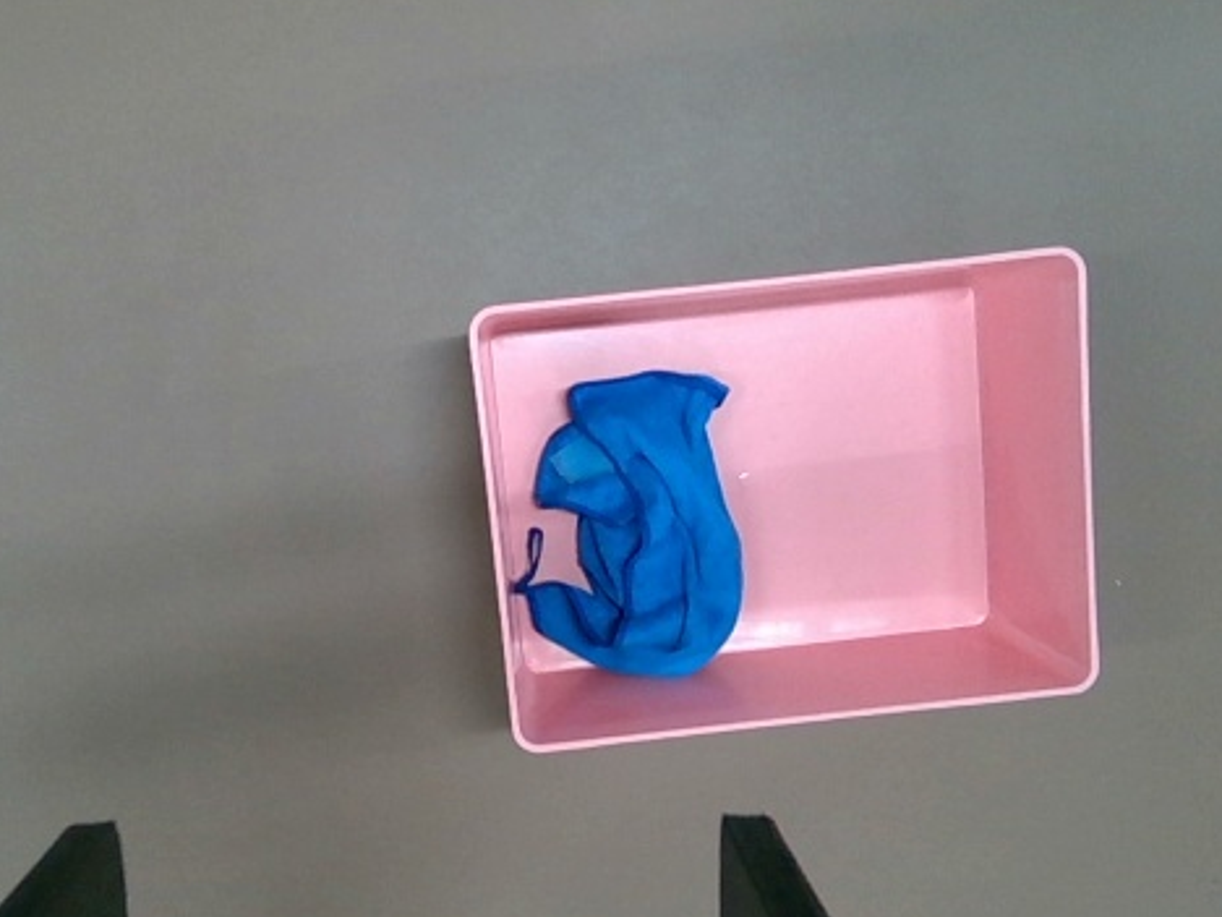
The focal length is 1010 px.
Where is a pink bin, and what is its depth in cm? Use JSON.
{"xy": [904, 450], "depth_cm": 63.3}
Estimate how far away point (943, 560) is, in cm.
64.3
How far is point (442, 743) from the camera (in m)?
0.657
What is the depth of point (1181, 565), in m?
0.642
